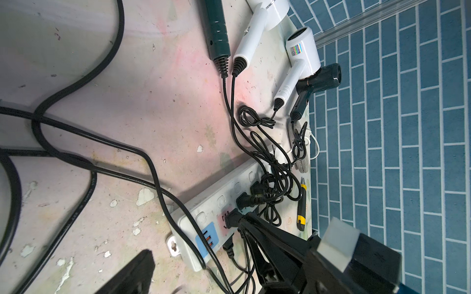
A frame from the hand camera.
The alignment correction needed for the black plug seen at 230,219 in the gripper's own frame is 1 mm right and 103 mm down.
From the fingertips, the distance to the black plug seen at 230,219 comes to 159 mm.
